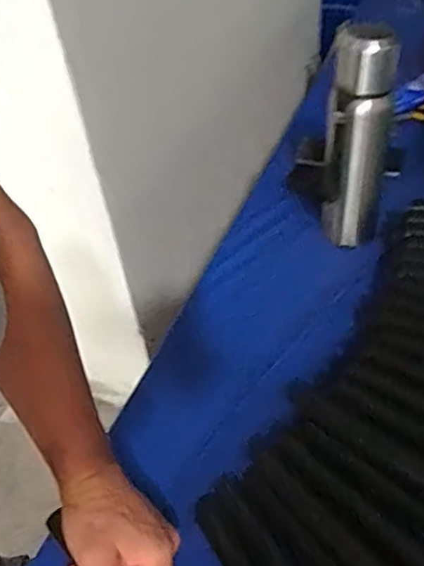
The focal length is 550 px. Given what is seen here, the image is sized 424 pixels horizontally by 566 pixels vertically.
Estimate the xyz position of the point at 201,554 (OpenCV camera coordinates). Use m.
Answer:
(-0.010, 0.225, 0.436)

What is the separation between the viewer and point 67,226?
1.054 m

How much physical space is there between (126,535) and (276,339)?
30.2 centimetres

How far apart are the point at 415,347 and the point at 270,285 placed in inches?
9.02

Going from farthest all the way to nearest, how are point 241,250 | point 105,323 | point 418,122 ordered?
point 105,323
point 418,122
point 241,250

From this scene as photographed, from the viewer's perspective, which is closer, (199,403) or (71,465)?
(71,465)

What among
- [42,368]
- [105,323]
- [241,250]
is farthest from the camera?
[105,323]

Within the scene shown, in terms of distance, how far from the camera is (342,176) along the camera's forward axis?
678 mm

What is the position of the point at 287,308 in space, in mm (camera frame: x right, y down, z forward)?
(91, 32, 661)

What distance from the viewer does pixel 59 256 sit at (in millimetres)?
1085

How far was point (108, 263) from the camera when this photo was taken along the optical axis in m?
1.111

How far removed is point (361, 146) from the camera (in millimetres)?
657

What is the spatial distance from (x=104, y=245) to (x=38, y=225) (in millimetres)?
119

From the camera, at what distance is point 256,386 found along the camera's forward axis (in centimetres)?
57.1

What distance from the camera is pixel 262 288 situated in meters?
0.688

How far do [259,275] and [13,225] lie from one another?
1.221 ft

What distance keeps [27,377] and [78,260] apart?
0.713m

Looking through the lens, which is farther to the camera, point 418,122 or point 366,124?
point 418,122

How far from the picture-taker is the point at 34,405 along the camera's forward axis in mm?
405

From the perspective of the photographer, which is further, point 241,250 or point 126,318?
point 126,318

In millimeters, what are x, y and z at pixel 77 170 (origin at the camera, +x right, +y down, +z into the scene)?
(-222, -181, 996)

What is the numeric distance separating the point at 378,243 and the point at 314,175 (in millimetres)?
157

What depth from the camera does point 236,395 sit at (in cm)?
56.2
